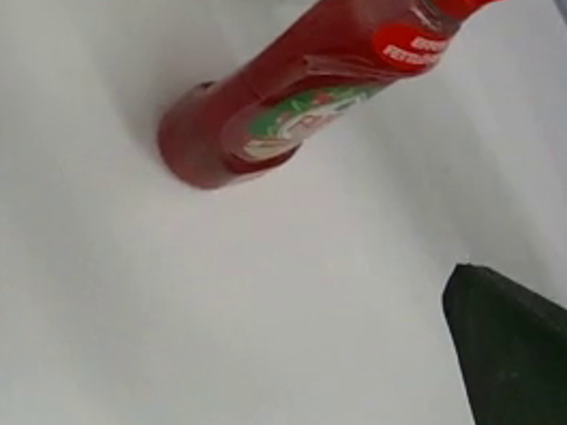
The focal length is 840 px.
Prompt: Of the spot at [262, 180] and the red bottle at [322, 67], which is a longer way from the camera?
1) the spot at [262, 180]
2) the red bottle at [322, 67]
Response: 1

Prompt: What's farther from the viewpoint: the spot at [82, 415] or the spot at [268, 259]?
1) the spot at [82, 415]
2) the spot at [268, 259]
Response: 2

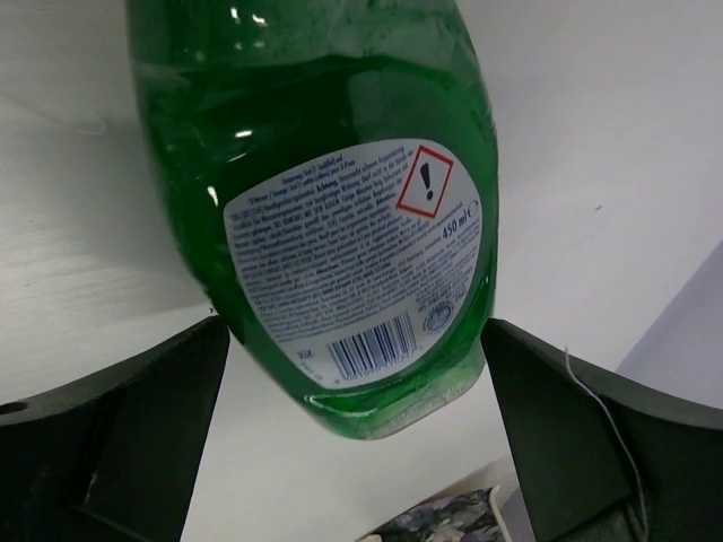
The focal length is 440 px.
Prompt: Of the spot at [311, 119] and the spot at [473, 474], which is a longer way from the camera?
1) the spot at [311, 119]
2) the spot at [473, 474]
Response: 2

Prompt: What's farther from the viewpoint: the spot at [676, 446] or the green bottle at [339, 136]?
1) the spot at [676, 446]
2) the green bottle at [339, 136]
Response: 2

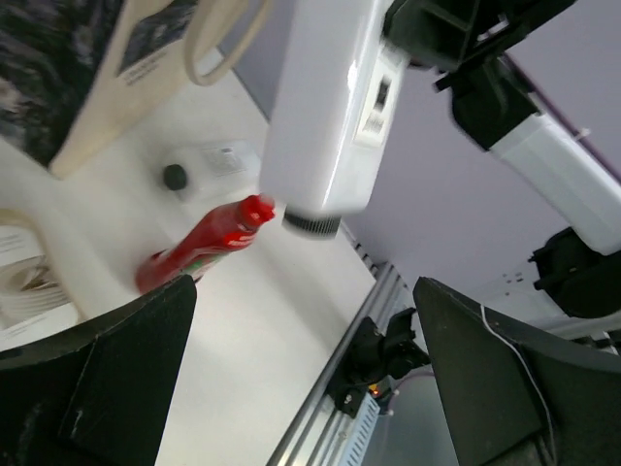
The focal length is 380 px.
Prompt: Of the spot at [453, 51] and the white bottle at [215, 170], which is a longer way from the camera?
1) the spot at [453, 51]
2) the white bottle at [215, 170]
Response: 2

Prompt: What's farther from the viewpoint: the spot at [518, 288] or the spot at [58, 20]?
1) the spot at [518, 288]
2) the spot at [58, 20]
Response: 1

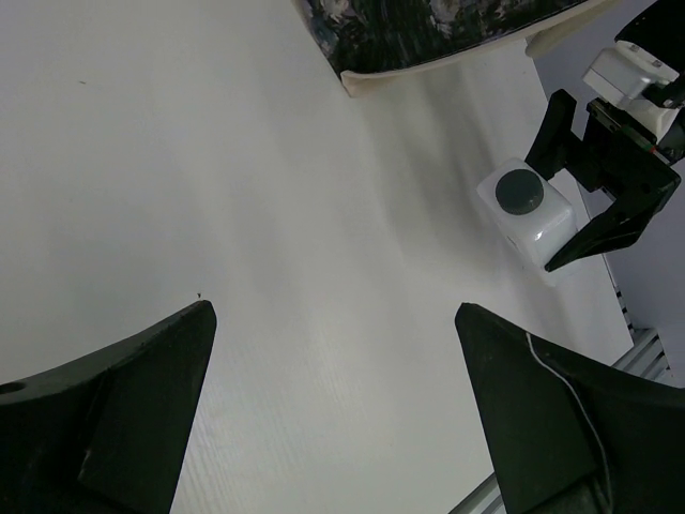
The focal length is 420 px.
Prompt: Of the spot at [334, 268] and the spot at [50, 322], which is a longer way from the camera?
1) the spot at [334, 268]
2) the spot at [50, 322]
Response: 1

Prompt: What's farther from the viewpoint: the spot at [77, 87] or the spot at [545, 191]?
1) the spot at [77, 87]
2) the spot at [545, 191]
Response: 2

